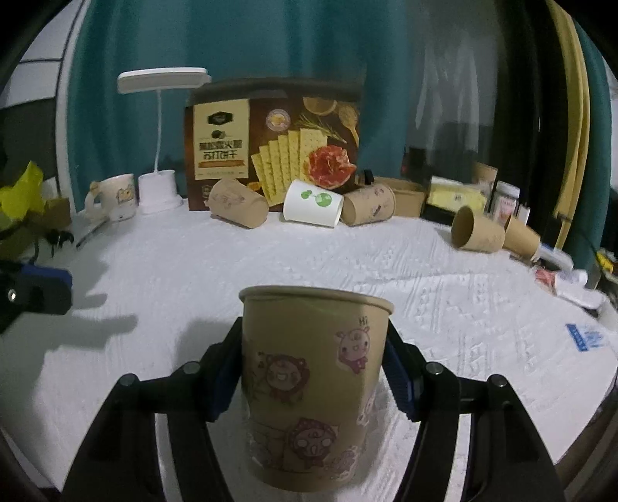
With the gripper opened to 100 millimeters, will the brown cup at column 232, row 201 fit between the fingers? Reply YES or NO.
Answer:
YES
Longest visible extent of the white cup at column 308, row 202? Roughly is fine.
Answer:
89 millimeters
Could you tell me the width of the white cup at column 308, row 202? Roughly is fine.
Answer:
59 millimeters
Let me know the depth of the white woven cloth. Roughly is fine.
Answer:
227 millimeters
Range to the brown cup at column 232, row 201? Roughly is fine.
Answer:
342 millimeters
What's the depth of the white cup at column 308, row 202 in this frame? Roughly is fine.
Answer:
356 millimeters
